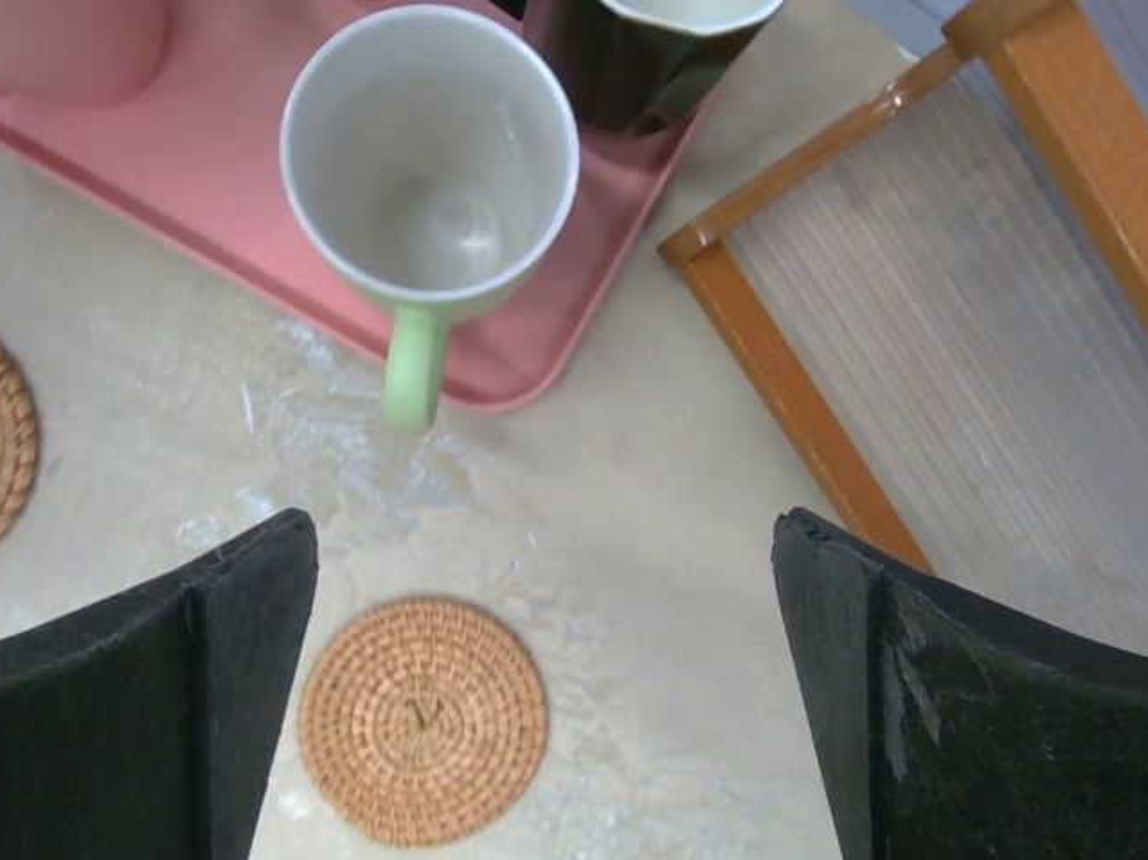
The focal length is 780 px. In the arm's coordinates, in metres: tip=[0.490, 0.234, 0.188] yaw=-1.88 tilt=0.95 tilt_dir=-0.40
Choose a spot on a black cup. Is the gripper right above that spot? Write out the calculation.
Black cup: pixel (641, 58)
Where the gripper would land: (496, 501)
Offset right in the picture ≈ 0.039 m
Offset up in the picture ≈ 0.135 m
Picture right, in the arm's axes = (cos(yaw), sin(yaw)) = (cos(-1.88), sin(-1.88)) = (-0.304, -0.953)
Picture up, in the arm's axes = (-sin(yaw), cos(yaw)) = (0.953, -0.304)
Move = offset right × picture right + offset up × picture up = 0.039 × (-0.304, -0.953) + 0.135 × (0.953, -0.304) = (0.117, -0.078) m
Target = tip + move = (0.490, 0.234) + (0.117, -0.078) = (0.607, 0.156) m
Distance to move = √(0.117² + (-0.078)²) = 0.141 m
Lined up (within 0.02 m)? 0.141 ≥ 0.02, so no
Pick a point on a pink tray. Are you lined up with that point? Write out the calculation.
Pink tray: pixel (170, 157)
Where the gripper would land: (496, 501)
Offset right in the picture ≈ -0.125 m
Offset up in the picture ≈ 0.133 m
Picture right, in the arm's axes = (cos(yaw), sin(yaw)) = (cos(-1.88), sin(-1.88)) = (-0.304, -0.953)
Picture up, in the arm's axes = (-sin(yaw), cos(yaw)) = (0.953, -0.304)
Move = offset right × picture right + offset up × picture up = -0.125 × (-0.304, -0.953) + 0.133 × (0.953, -0.304) = (0.165, 0.079) m
Target = tip + move = (0.490, 0.234) + (0.165, 0.079) = (0.655, 0.313) m
Distance to move = √(0.165² + 0.079²) = 0.183 m
Lined up (within 0.02 m)? 0.183 ≥ 0.02, so no
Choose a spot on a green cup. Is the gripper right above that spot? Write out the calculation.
Green cup: pixel (429, 143)
Where the gripper would land: (496, 501)
Offset right in the picture ≈ -0.026 m
Offset up in the picture ≈ 0.127 m
Picture right, in the arm's axes = (cos(yaw), sin(yaw)) = (cos(-1.88), sin(-1.88)) = (-0.304, -0.953)
Picture up, in the arm's axes = (-sin(yaw), cos(yaw)) = (0.953, -0.304)
Move = offset right × picture right + offset up × picture up = -0.026 × (-0.304, -0.953) + 0.127 × (0.953, -0.304) = (0.129, -0.014) m
Target = tip + move = (0.490, 0.234) + (0.129, -0.014) = (0.619, 0.220) m
Distance to move = √(0.129² + (-0.014)²) = 0.130 m
Lined up (within 0.02 m)? 0.130 ≥ 0.02, so no
